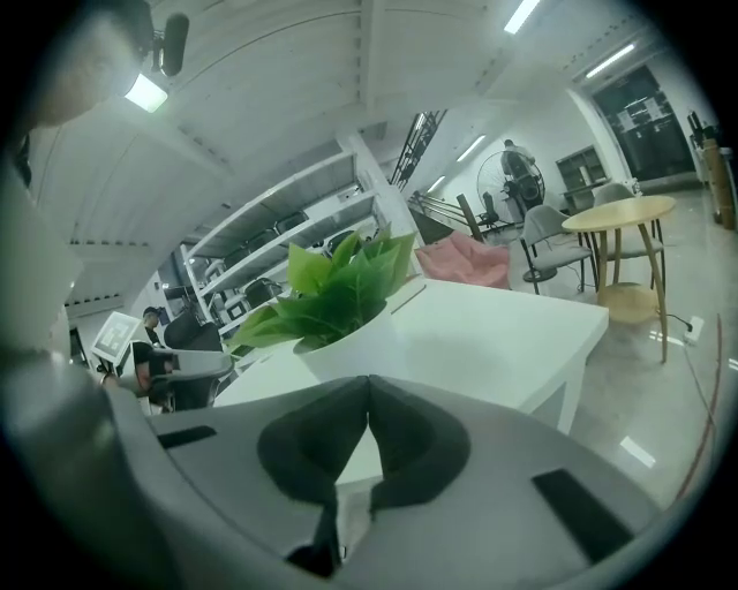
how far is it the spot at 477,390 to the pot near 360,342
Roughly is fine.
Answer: 4 inches.
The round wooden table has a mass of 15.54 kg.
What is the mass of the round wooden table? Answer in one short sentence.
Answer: The round wooden table has a mass of 15.54 kg.
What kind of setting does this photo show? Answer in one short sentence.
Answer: It shows an indoor workspace with shelves, tables and chairs.
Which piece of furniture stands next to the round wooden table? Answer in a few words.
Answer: A grey chair
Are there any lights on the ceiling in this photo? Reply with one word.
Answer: Yes
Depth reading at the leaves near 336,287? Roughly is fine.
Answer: 5 inches.
